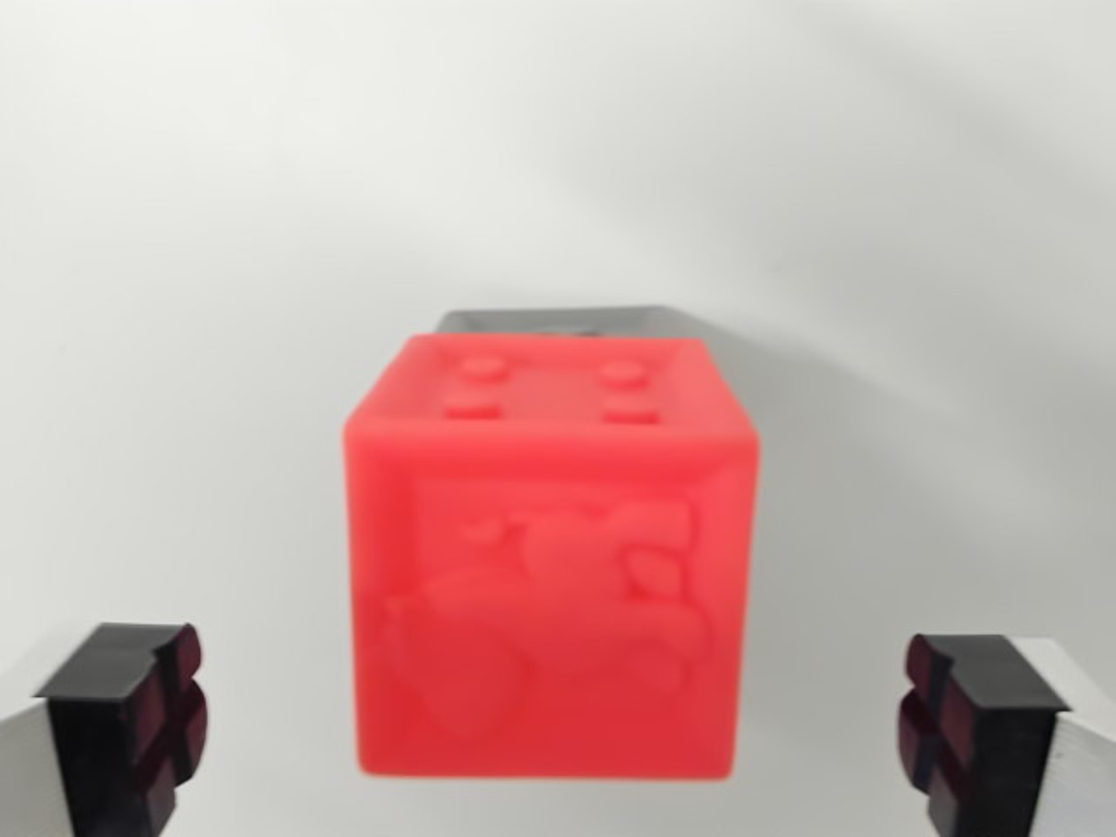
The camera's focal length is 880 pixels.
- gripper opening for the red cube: 2 inches.
